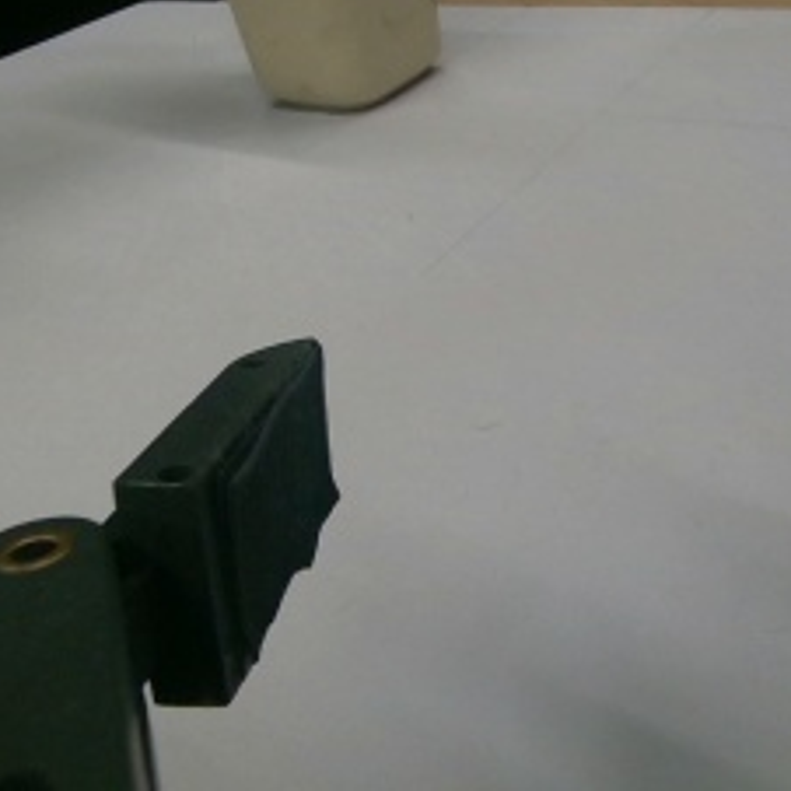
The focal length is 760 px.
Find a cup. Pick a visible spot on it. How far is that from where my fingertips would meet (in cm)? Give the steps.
Where the fingertips would meet: at (570, 415), depth ≈ 11.2 cm
Cup: at (334, 22), depth ≈ 34.1 cm
Ahead = object depth - fingertip depth = 34.1 - 11.2 = 22.9 cm
Right of the fingertips ≈ -8.8 cm
Down from the fingertips ≈ -16.3 cm
Total distance = √(ahead² + right² + down²) = √(22.9² + (-8.8)² + (-16.3)²) = 29.5 cm
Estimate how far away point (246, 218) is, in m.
0.300
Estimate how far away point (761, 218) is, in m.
0.246
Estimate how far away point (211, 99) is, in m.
0.422
